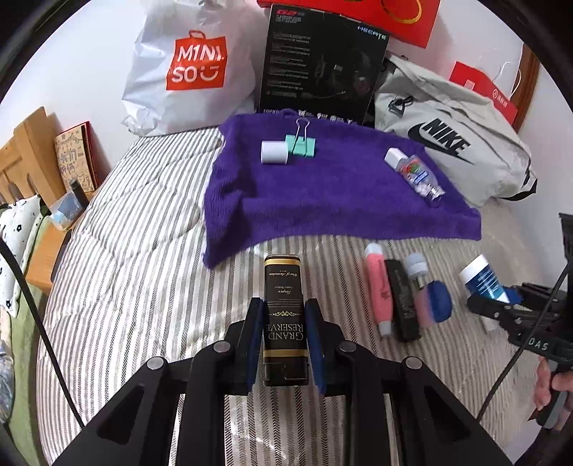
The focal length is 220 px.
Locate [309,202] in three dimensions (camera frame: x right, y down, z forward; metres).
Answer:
(0.022, -0.039, 0.180)

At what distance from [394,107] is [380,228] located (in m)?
0.306

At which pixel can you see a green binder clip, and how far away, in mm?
(301, 143), 276 mm

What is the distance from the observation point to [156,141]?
293mm

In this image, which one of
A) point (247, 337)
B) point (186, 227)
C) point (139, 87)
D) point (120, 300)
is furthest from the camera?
point (139, 87)

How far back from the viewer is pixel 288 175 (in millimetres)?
252

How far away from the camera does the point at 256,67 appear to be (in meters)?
0.284

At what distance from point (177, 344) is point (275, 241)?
0.397 ft

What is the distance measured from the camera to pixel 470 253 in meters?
0.228

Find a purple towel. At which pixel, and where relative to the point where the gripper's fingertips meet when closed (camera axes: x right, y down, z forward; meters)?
(340, 194), offset (0.067, -0.099, 0.114)

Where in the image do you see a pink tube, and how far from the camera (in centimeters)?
(378, 290), 17.1 centimeters

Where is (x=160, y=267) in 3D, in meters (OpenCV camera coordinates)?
(-0.107, 0.016, 0.170)

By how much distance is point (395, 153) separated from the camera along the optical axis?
11.41 inches

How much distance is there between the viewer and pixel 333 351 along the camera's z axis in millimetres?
74

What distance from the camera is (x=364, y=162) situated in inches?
11.78

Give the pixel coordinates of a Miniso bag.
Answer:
[190, 68]

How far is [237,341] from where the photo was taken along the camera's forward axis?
0.266ft

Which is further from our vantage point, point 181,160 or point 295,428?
point 181,160

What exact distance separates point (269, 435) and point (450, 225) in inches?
11.14

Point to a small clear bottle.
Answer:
[415, 176]

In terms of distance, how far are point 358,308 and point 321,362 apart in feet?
0.364

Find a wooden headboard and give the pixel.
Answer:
(25, 151)

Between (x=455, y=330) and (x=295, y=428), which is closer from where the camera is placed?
(x=295, y=428)
